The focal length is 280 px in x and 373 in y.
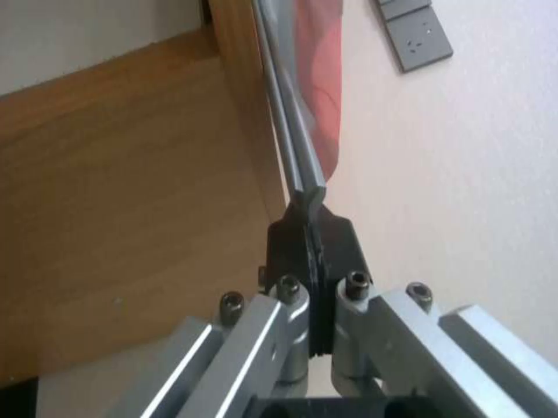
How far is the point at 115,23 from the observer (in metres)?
0.106

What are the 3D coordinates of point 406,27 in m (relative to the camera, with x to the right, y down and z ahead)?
(0.227, -0.242, 0.500)

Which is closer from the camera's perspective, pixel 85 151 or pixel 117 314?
pixel 85 151

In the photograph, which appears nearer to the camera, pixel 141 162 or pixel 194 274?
pixel 141 162

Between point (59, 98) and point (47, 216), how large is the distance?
5.8cm

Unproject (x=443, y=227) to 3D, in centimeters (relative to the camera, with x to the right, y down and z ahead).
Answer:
(23.3, 2.1, 39.9)

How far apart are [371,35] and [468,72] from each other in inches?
6.64

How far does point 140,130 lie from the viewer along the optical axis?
0.112 metres

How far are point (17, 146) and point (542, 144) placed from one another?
1.923 feet

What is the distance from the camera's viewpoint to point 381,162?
1.436 feet

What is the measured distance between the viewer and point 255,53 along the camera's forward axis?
10.2 cm

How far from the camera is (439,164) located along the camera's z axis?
427 mm

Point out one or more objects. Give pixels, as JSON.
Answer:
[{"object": "thin bag", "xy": [317, 87]}]

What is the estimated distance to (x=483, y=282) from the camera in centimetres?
37.3

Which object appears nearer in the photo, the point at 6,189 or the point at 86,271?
the point at 6,189

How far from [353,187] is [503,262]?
0.702 ft

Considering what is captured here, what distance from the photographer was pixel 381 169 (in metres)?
0.434

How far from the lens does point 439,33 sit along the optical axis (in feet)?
1.607
